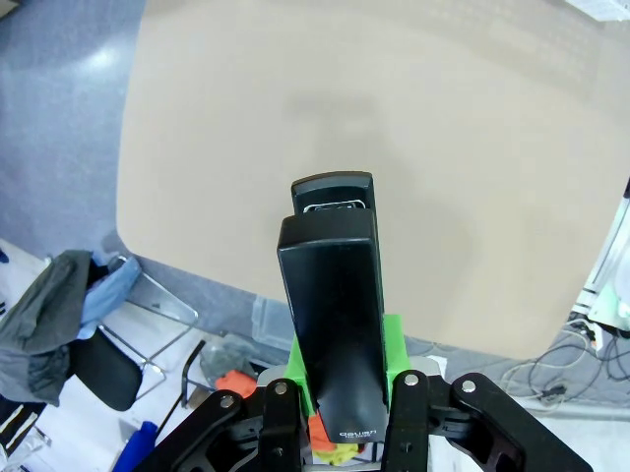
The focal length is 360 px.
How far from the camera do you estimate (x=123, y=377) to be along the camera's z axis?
4.251 ft

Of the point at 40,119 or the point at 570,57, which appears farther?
the point at 40,119

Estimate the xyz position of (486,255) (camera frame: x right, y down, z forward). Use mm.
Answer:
(189, 15, 364)

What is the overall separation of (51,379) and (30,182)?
3.490ft

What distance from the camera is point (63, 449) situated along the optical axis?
8.941 feet

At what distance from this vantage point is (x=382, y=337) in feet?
0.35

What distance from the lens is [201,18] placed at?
31.2 centimetres

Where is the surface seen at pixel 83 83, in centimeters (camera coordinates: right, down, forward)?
(-107.1, -73.0, 128.2)

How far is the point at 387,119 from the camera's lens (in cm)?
32.9

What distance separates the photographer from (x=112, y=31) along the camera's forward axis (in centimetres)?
118.9

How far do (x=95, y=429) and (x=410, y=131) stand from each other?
331.3 cm

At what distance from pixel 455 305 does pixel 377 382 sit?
312 millimetres

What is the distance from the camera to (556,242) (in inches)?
13.57

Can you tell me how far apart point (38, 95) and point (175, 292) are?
4.191 feet

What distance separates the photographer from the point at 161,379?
74.07 inches

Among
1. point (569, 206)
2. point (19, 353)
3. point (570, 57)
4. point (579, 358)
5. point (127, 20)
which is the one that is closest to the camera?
point (570, 57)

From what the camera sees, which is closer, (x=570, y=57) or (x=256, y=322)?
(x=570, y=57)

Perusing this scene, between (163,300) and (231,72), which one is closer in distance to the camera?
(231,72)

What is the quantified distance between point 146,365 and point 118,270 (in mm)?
761

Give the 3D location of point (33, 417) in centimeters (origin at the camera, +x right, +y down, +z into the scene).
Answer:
(-147.4, 92.1, 127.1)

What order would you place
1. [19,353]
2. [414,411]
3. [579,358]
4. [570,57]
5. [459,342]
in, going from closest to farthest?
[414,411] < [570,57] < [459,342] < [19,353] < [579,358]

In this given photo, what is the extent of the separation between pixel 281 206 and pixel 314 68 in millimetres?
148

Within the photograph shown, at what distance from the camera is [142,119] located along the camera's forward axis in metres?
0.36
